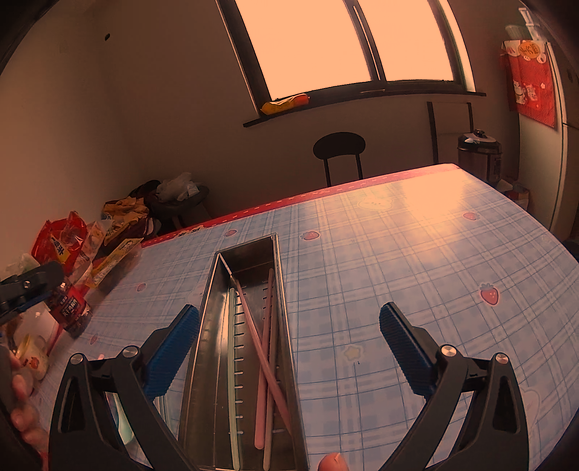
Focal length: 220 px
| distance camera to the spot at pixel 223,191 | 1.235 m |
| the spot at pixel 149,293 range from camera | 0.353 m |
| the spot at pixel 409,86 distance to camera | 0.920 m |
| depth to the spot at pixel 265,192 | 1.237 m |
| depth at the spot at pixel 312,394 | 0.155 m |
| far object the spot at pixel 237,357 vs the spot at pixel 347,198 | The spot at pixel 347,198 |
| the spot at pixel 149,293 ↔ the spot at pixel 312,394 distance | 0.344 m |
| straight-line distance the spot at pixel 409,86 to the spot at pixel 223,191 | 1.275 m |
